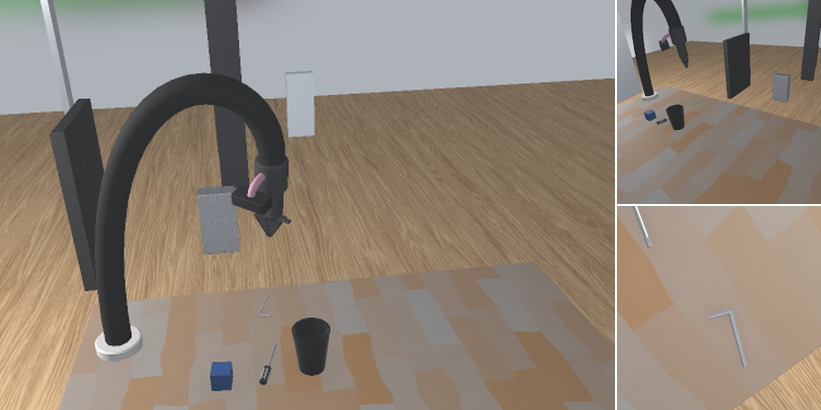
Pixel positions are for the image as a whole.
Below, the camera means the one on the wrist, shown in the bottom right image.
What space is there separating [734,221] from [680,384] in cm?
19.7

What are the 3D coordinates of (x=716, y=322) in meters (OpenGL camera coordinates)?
(-0.003, -0.017, -0.317)

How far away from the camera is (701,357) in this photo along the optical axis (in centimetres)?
32.4

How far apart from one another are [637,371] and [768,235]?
0.21 m

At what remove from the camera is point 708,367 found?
32.8 cm

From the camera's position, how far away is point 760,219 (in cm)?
29.8

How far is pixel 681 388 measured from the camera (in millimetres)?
329

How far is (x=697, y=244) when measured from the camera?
0.968 feet

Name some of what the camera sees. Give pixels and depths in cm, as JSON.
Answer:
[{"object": "hex key", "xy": [734, 331], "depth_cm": 31.7}, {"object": "screwdriver", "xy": [637, 214], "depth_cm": 27.1}]

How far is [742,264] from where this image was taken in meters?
0.31

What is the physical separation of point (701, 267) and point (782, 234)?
9.5cm

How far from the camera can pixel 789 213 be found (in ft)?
0.99

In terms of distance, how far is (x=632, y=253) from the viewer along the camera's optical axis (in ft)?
0.94

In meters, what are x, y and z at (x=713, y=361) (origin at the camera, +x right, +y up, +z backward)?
(-0.007, -0.064, -0.327)

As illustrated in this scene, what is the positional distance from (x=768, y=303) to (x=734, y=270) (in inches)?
2.20
